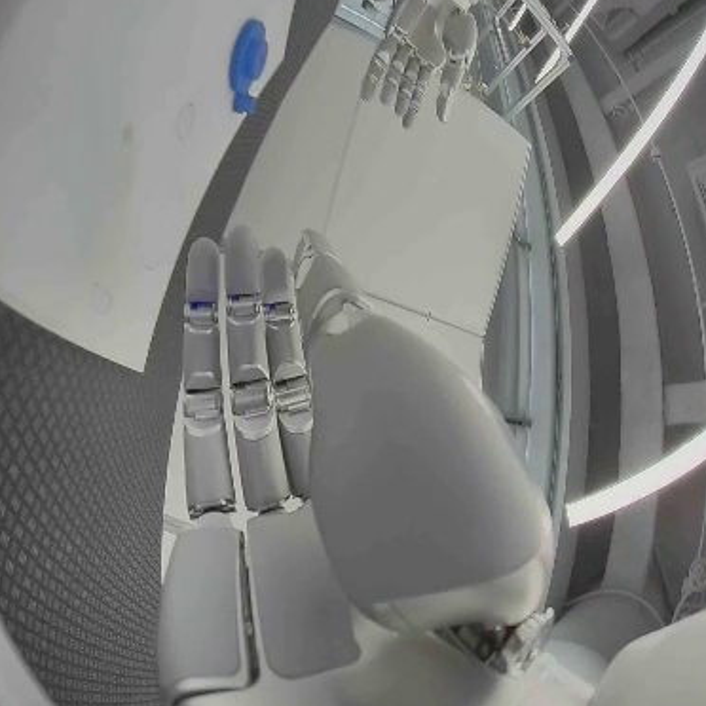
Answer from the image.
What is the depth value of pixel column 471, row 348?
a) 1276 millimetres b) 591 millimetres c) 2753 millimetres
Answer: a)
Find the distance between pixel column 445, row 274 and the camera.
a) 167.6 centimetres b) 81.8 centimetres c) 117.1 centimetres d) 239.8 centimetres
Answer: c)
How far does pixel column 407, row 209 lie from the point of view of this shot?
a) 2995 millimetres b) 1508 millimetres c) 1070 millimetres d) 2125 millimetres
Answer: c)
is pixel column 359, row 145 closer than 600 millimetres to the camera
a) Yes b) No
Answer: b)
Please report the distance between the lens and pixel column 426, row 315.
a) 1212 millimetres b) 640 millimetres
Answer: a)
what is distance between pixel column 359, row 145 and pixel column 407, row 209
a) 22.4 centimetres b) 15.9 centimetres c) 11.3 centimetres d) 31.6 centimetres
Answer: d)
